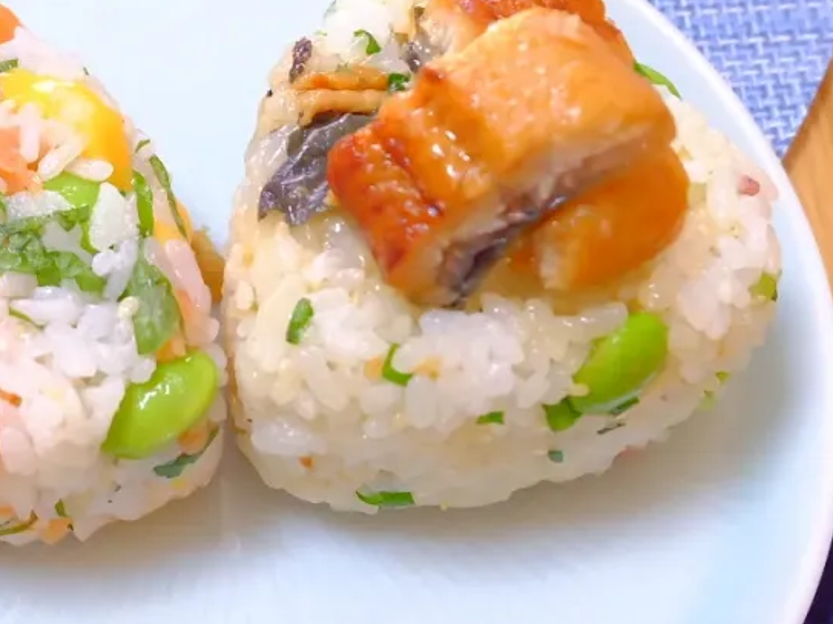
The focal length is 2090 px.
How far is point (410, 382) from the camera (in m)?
0.266
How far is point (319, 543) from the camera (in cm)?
28.6
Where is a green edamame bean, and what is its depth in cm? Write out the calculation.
Location: (163, 407)
Edges: (109, 453), (214, 362)
Apparent size = sqrt((214 - 109)**2 + (453 - 362)**2) = 139 px
Actual size ~ 1.7 cm
Distance from the camera = focal length * actual size / apparent size = 2090 * 1.7 / 139 = 25.6 cm
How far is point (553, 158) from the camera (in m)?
0.254
